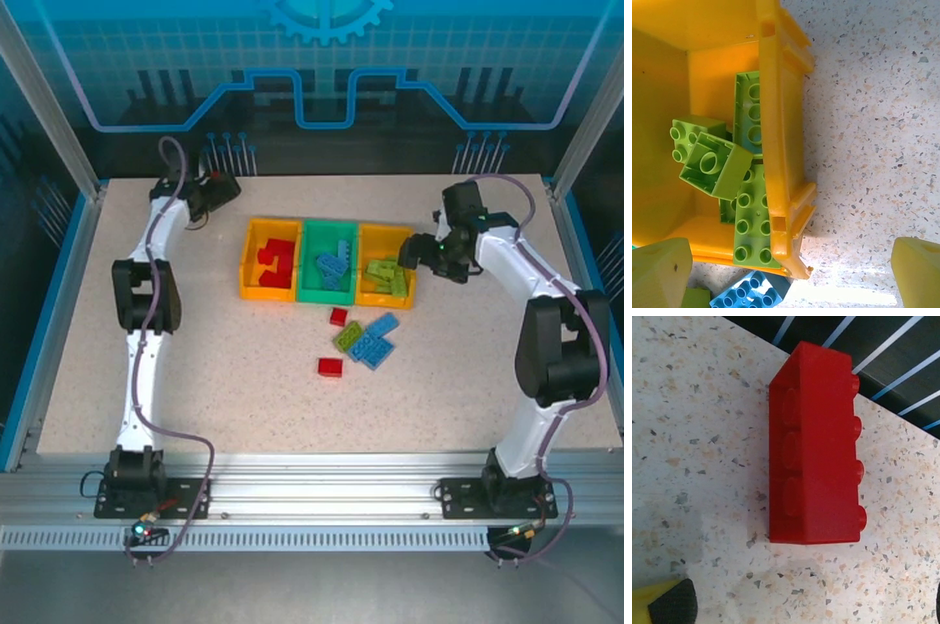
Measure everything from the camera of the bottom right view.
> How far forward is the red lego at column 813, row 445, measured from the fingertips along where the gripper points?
21 millimeters
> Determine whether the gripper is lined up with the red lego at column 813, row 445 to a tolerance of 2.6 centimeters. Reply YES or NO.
NO
